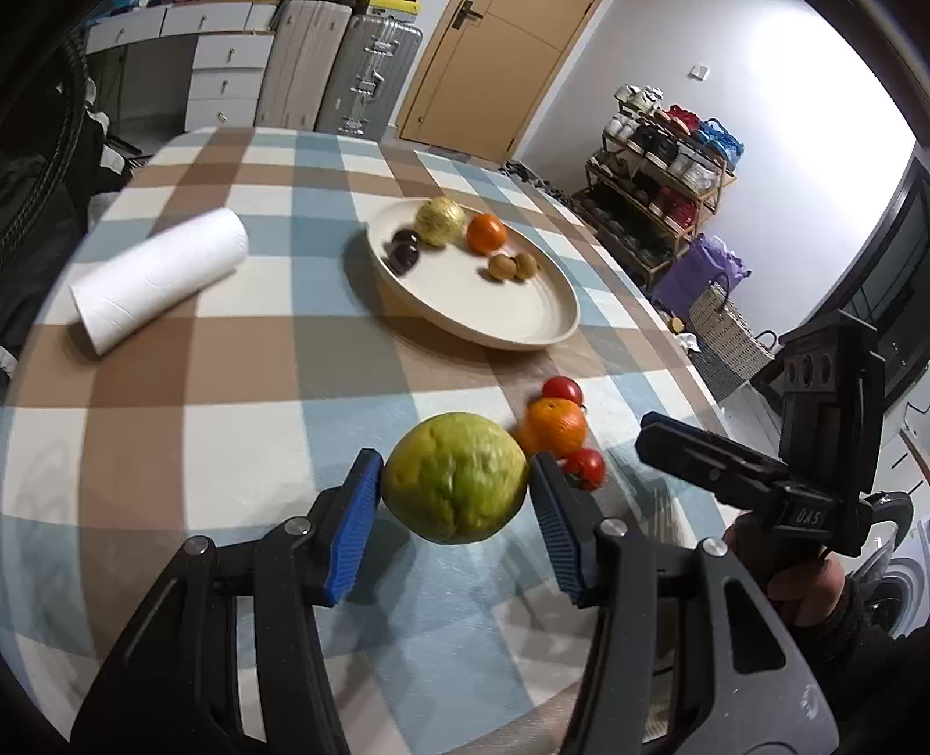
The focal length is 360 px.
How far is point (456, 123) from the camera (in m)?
2.708
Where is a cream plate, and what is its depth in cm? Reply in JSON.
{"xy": [515, 315], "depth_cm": 35.9}
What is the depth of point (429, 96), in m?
2.394
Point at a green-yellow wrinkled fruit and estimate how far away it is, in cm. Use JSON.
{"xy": [453, 481], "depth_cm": 10.9}
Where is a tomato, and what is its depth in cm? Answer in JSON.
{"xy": [586, 462], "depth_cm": 23.6}
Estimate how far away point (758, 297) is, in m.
1.502
